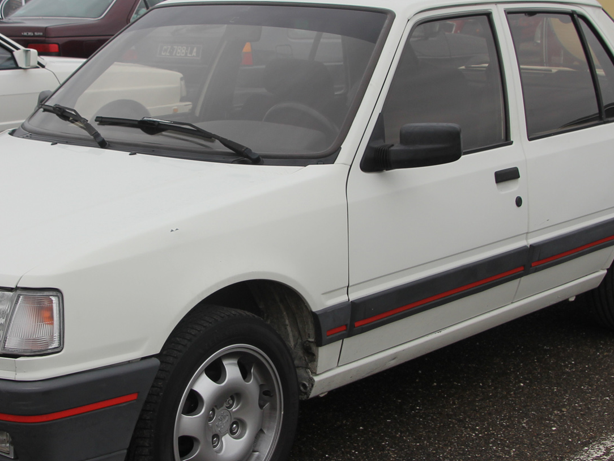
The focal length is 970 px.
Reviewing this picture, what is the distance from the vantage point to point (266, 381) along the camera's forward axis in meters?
2.99

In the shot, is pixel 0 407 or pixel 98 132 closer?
pixel 0 407

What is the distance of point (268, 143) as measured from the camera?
3.21m

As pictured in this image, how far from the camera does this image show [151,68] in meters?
3.76

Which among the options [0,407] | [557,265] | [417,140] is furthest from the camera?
[557,265]

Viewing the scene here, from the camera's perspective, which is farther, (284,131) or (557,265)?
(557,265)

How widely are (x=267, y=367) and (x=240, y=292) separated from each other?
10.8 inches

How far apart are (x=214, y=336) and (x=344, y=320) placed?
573 millimetres

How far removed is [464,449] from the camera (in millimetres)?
3560

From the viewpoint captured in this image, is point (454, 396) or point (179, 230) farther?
point (454, 396)

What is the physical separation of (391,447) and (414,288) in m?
0.61

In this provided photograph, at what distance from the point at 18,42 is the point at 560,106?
649 centimetres

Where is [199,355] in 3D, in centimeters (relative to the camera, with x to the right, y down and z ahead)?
(-30, 35, 269)

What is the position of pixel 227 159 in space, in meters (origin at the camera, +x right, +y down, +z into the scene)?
(-0.26, -0.23, 3.14)

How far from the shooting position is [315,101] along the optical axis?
10.9 feet

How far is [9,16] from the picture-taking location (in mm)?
10744

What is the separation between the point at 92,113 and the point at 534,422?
2065 millimetres

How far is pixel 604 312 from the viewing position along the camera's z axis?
15.4 ft

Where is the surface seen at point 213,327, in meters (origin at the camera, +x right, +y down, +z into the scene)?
(-0.26, 0.27, 2.71)

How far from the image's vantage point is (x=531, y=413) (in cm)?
391

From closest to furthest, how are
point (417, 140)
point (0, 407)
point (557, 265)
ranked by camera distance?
point (0, 407), point (417, 140), point (557, 265)

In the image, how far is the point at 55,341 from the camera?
2.40 meters

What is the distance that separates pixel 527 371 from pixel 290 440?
1638 mm
